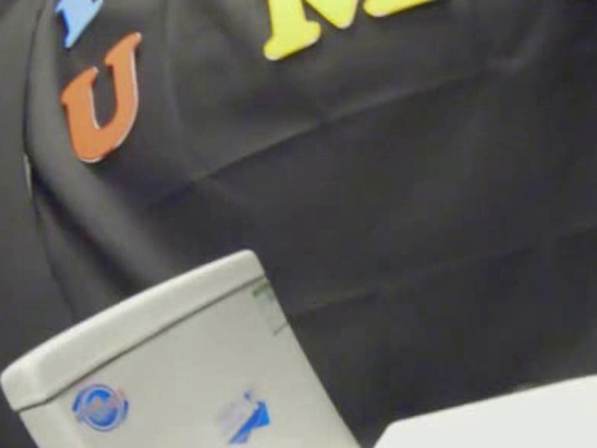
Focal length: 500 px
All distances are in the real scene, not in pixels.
Q1. Measure point (507, 335) to point (168, 382), straight line. A rough figure will do.
A1. Roughly 79 cm

Q2. I need the actual distance from point (157, 342) to point (313, 123), not the on-screen one. A rough figure will do.
A2. Roughly 67 cm

Q3. Checking: how far is point (168, 382) from my camera right now? A rough figure will do.
A3. Roughly 47 cm

Q4. Give me the range from the camera to point (392, 306). A rough figure will do.
A4. Roughly 106 cm

Q5. Say the depth of point (157, 342). A rough figure will do.
A5. Roughly 48 cm

Q6. Can you measure point (392, 306) to point (235, 32)? A rough figure will do.
A6. Roughly 81 cm

Q7. Is the gap between the camera and point (507, 335) smaller than 200 cm? Yes or no?
A7. Yes

